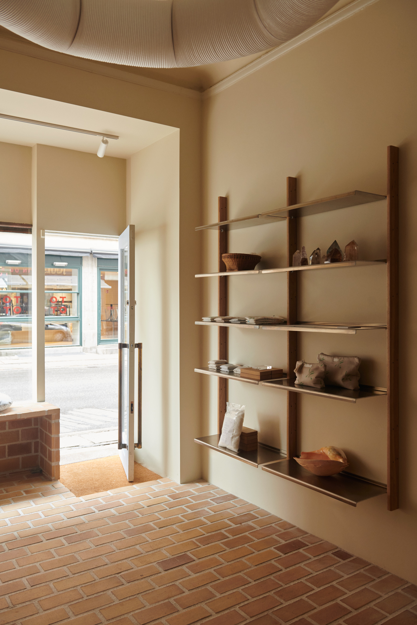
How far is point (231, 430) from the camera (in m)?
3.246
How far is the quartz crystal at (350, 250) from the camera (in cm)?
246.5
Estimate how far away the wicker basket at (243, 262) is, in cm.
319.7
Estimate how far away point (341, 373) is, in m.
2.574
